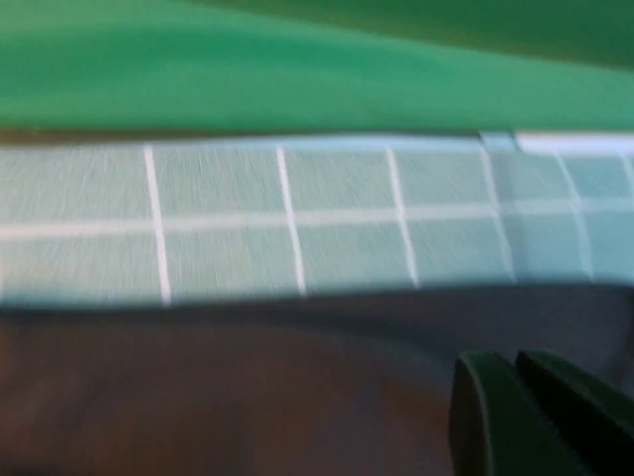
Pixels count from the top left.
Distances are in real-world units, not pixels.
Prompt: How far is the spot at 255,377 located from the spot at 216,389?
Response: roughly 0.014 metres

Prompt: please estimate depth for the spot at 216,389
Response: roughly 0.187 metres

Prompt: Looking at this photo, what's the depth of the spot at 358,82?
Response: roughly 0.211 metres

